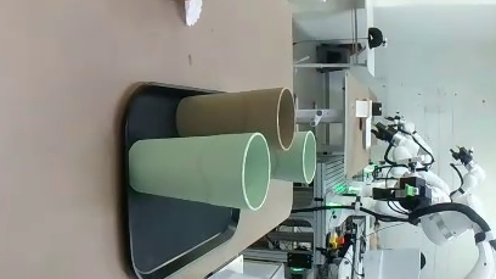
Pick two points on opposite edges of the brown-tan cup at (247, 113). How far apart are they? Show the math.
Actual size ≈ 16.2 cm
Endpoints: (179, 104), (294, 120)
Size in pixels = √((294 − 179)² + (120 − 104)²) = 116 px
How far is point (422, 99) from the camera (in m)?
4.754
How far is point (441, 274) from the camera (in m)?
5.112
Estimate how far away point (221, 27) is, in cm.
71.6
